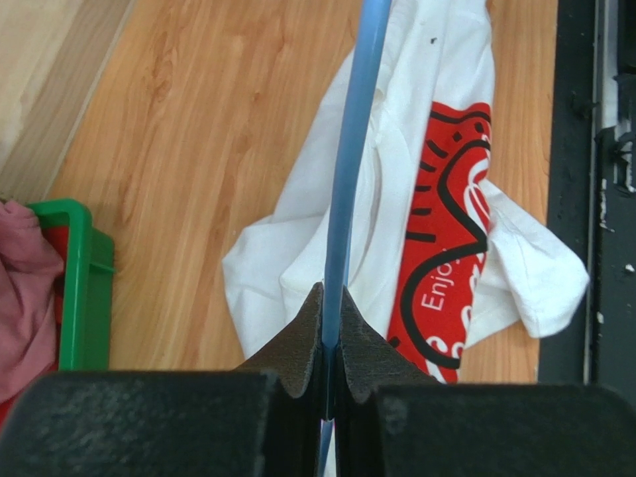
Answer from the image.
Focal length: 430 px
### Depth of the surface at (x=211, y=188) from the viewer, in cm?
38.9 cm

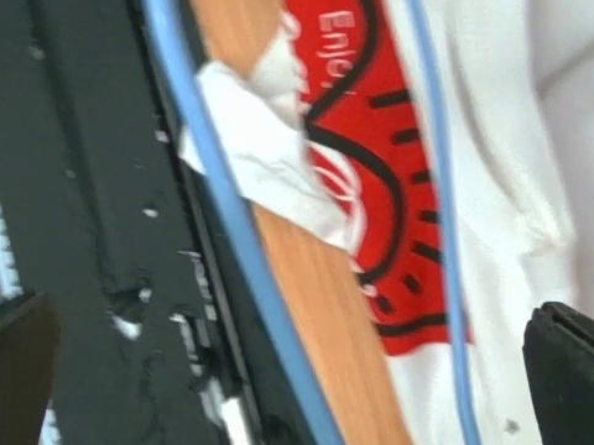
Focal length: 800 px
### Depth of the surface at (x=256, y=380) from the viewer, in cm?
46.5 cm

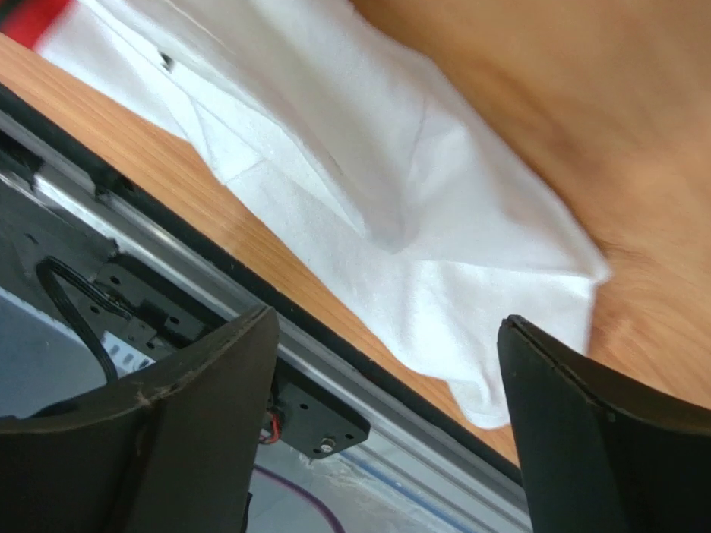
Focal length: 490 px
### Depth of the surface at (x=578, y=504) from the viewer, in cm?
8.2 cm

